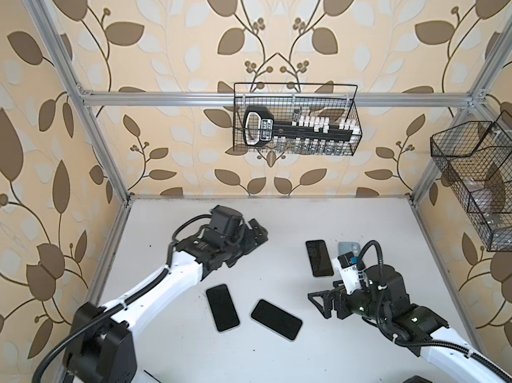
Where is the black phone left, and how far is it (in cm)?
(225, 311), 91.7 cm
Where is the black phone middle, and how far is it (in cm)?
(267, 313), 92.3 cm
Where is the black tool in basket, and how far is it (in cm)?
(260, 129), 85.3 cm
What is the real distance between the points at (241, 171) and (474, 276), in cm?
84.6
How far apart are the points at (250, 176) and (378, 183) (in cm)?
51.0
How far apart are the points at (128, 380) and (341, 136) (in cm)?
75.5
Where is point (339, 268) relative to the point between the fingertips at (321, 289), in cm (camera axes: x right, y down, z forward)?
2.2, -6.6, -8.5
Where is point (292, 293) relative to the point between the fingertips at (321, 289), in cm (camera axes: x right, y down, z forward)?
-5.8, 3.8, 12.7
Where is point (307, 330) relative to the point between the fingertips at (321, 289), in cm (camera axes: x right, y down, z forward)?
-2.2, 13.6, 8.9
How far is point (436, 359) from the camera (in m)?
0.528
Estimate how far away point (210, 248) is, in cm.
59.4
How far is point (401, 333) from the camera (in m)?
0.565
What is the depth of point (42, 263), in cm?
79.7
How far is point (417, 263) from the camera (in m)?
1.016
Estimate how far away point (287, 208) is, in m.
1.213
